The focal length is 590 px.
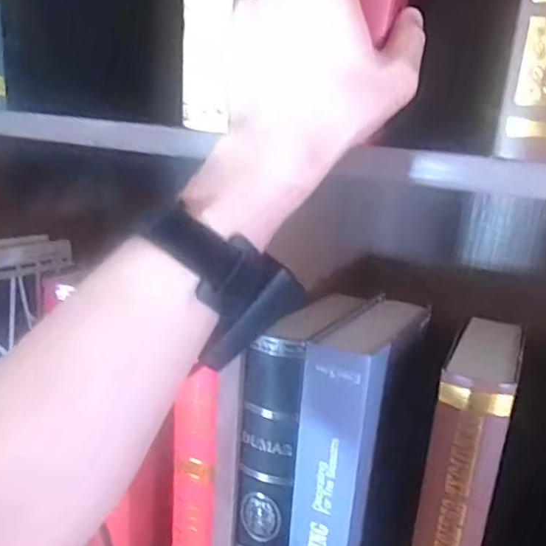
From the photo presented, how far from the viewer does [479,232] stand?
611 millimetres

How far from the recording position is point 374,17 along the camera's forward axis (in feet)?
1.147

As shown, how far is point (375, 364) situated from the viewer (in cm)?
40.3

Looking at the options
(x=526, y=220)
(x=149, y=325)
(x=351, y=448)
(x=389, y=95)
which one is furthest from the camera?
(x=526, y=220)

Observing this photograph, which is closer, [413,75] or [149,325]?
[149,325]

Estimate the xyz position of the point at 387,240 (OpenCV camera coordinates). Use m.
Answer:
(0.128, -0.032, 0.656)

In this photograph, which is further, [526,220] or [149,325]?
[526,220]

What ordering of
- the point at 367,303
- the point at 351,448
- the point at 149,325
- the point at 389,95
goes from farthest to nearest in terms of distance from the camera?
the point at 367,303
the point at 351,448
the point at 389,95
the point at 149,325

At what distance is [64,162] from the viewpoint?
2.417 feet

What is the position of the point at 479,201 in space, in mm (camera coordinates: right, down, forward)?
(212, -69, 607)

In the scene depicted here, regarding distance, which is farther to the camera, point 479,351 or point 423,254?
point 423,254

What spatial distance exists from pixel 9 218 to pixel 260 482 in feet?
1.482

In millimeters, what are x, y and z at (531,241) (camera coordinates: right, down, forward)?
(261, -29, 589)

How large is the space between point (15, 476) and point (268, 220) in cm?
15.6

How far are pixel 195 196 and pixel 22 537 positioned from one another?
161 millimetres

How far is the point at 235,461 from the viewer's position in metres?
0.456

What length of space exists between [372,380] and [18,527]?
9.75 inches

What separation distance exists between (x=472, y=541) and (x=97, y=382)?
0.935 feet

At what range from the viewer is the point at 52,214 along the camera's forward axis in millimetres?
757

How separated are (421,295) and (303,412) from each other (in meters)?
0.205

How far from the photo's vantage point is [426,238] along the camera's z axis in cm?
64.2

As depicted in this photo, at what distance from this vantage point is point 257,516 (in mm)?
453

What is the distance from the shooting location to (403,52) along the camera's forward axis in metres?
0.330
